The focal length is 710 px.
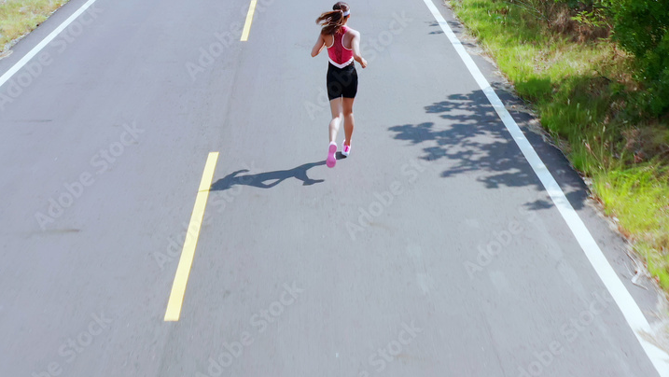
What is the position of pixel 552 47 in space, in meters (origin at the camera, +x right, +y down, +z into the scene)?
(3.48, -2.26, 11.42)

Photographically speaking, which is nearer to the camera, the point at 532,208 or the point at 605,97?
the point at 532,208

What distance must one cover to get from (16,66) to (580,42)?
8996mm

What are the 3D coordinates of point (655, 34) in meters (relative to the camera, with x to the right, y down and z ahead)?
(3.90, -1.87, 8.77)

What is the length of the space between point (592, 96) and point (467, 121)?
175 cm

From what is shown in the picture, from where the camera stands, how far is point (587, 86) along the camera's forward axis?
31.8ft

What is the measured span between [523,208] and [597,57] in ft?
15.5

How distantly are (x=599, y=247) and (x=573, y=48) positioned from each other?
5.75m

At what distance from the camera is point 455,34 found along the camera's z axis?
40.7 feet

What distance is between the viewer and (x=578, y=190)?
7.40m

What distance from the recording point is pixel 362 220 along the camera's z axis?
6787mm

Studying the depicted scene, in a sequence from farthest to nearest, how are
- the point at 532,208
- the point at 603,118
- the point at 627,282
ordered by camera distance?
the point at 603,118 > the point at 532,208 > the point at 627,282

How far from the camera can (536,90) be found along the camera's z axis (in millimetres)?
9753

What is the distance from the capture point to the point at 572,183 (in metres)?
7.55

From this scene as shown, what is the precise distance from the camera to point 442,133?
8.67 metres

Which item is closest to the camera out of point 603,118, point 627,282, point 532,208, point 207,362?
point 207,362

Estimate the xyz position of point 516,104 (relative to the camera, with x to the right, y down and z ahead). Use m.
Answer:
(2.44, -1.14, 9.59)

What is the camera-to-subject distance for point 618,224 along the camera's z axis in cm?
677

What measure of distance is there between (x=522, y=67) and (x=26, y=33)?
28.6 feet

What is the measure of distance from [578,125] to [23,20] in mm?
10227

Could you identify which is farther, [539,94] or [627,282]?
[539,94]

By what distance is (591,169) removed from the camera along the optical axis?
7647 mm

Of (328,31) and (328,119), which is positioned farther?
(328,119)
